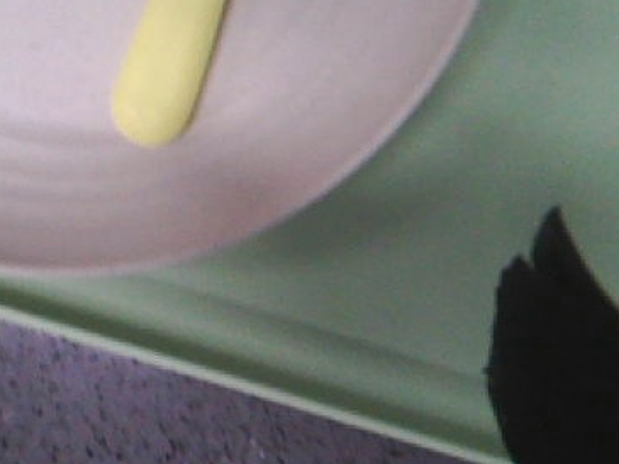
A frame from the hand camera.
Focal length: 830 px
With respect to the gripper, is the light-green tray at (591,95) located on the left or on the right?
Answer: Right
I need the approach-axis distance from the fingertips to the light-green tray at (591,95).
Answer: 12.3 centimeters
